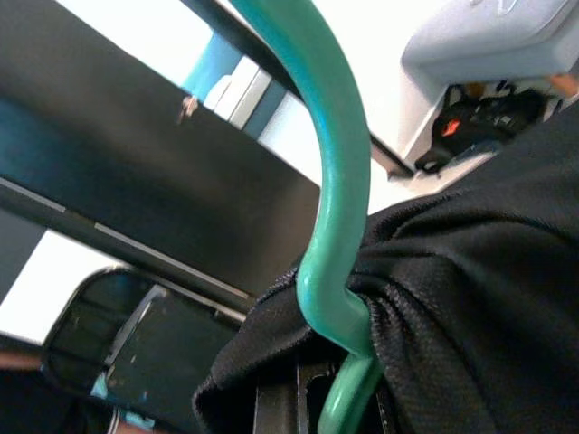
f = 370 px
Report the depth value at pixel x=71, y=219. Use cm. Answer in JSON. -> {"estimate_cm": 101.9}
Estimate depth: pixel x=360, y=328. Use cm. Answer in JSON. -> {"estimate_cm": 7.0}
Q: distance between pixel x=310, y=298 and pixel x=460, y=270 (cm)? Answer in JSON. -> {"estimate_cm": 3.2}
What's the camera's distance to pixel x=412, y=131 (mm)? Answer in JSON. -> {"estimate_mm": 1294}
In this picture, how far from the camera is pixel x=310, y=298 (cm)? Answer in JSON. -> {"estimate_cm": 6.7}
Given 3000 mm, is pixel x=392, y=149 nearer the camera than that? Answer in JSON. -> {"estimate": true}
